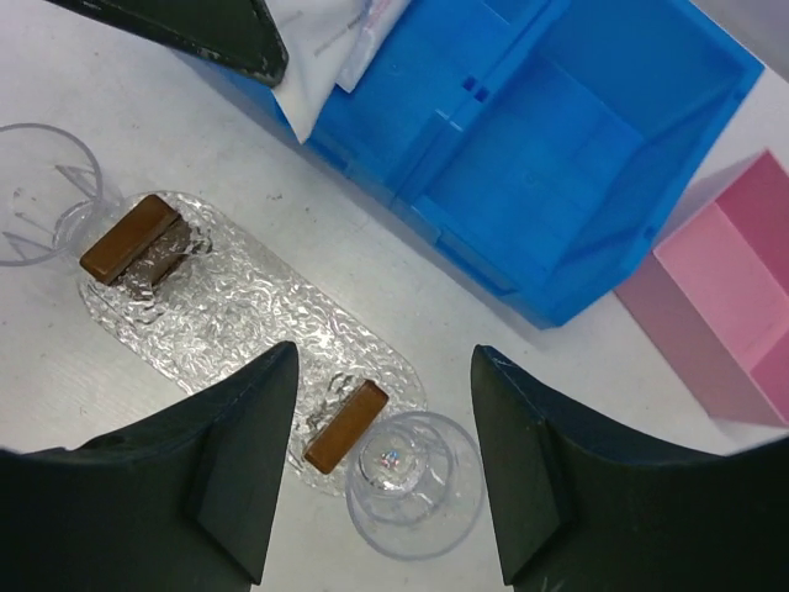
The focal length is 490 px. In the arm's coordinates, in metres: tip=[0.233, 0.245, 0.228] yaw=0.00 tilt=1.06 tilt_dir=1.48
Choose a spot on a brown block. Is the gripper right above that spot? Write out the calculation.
Brown block: at (335, 440)
Where the gripper would land: (338, 372)
Offset right in the image: about -0.005 m
Offset up in the image: about -0.042 m
Image right, in the arm's axes = (cos(yaw), sin(yaw)) = (cos(0.00), sin(0.00)) = (1.000, 0.000)
Image up, in the arm's axes = (-sin(yaw), cos(yaw)) = (0.000, 1.000)
Move = offset right * image right + offset up * image up = -0.005 * (1.000, 0.000) + (-0.042) * (0.000, 1.000) = (-0.005, -0.042) m
Target = tip + move = (0.233, 0.245) + (-0.005, -0.042) = (0.228, 0.203) m
Length of the move = sqrt((-0.005)^2 + (-0.042)^2) = 0.042 m
Lined up (within 0.02 m)? 0.042 >= 0.02, so no
